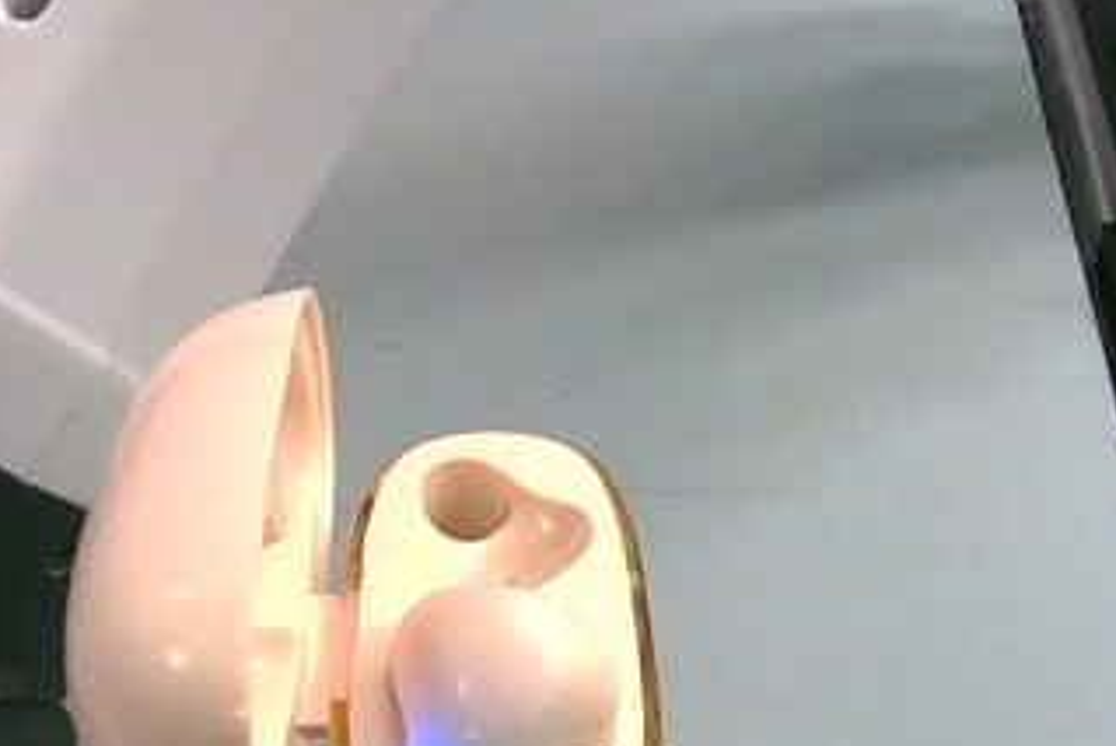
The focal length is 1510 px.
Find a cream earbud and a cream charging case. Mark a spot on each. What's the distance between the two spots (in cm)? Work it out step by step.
Cream earbud: at (498, 667), depth: about 9.9 cm
Cream charging case: at (232, 660), depth: about 9.1 cm
Difference in the image plane: about 1.6 cm
Depth difference = 9.9 - 9.1 = 0.8 cm
Straight-line distance = sqrt(difference in the image plane^2 + depth difference^2) = sqrt(1.6^2 + 0.8^2) = 1.8 cm
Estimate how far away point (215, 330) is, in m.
0.114
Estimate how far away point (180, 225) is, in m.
0.174
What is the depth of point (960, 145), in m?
0.541
